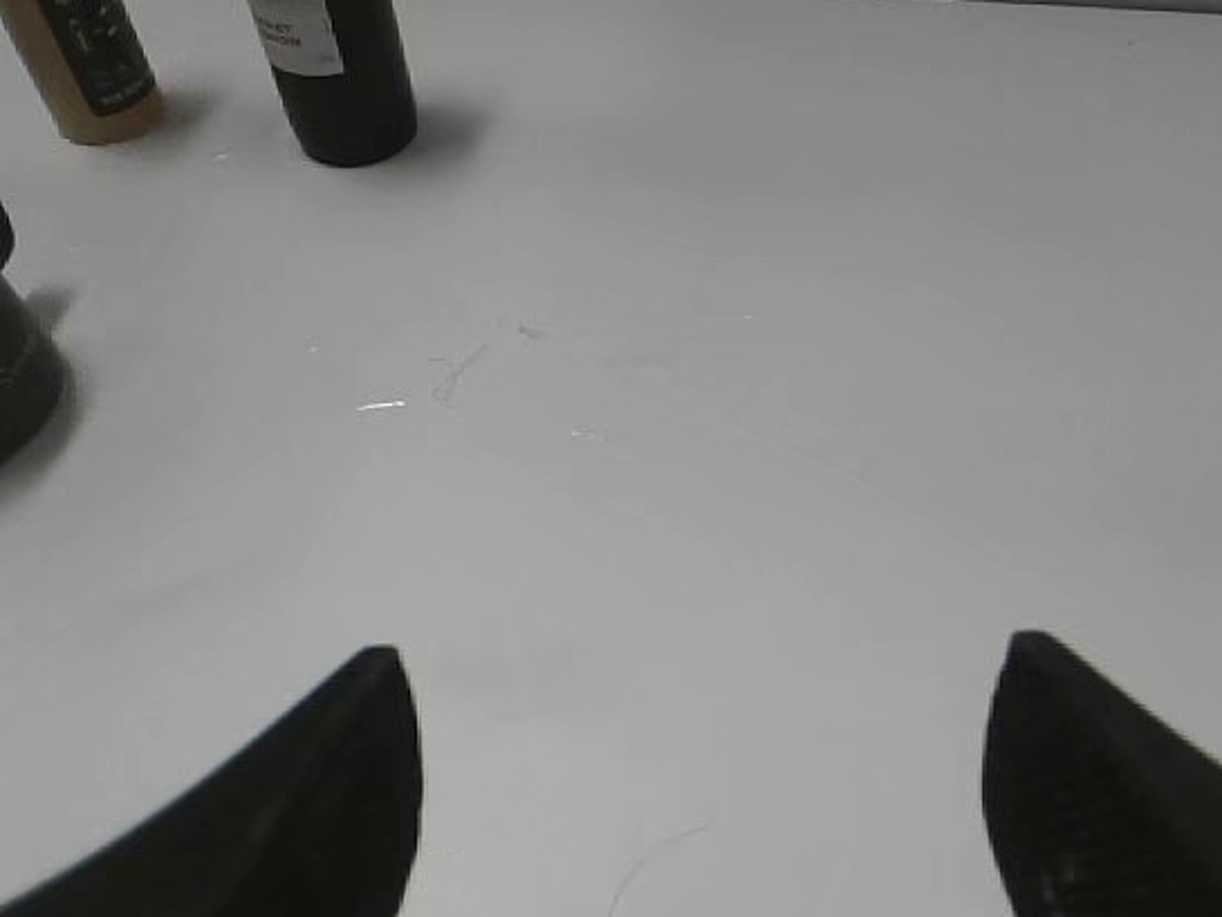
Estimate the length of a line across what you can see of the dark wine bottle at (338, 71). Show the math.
True span: about 5.7 cm
Endpoints: (279, 86), (403, 55)
Span in pixels = sqrt((403 - 279)^2 + (86 - 55)^2) = 128 px
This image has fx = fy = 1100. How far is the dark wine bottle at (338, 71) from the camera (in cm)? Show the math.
Depth = focal length * true span / span in pixels = 1100 * 5.7 / 128 = 49.0 cm
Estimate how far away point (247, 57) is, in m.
0.587
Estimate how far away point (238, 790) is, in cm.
8.7
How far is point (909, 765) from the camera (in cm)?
33.4
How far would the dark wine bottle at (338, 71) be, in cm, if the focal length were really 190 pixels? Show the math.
Depth = focal length * true span / span in pixels = 190 * 5.7 / 128 = 8.5 cm
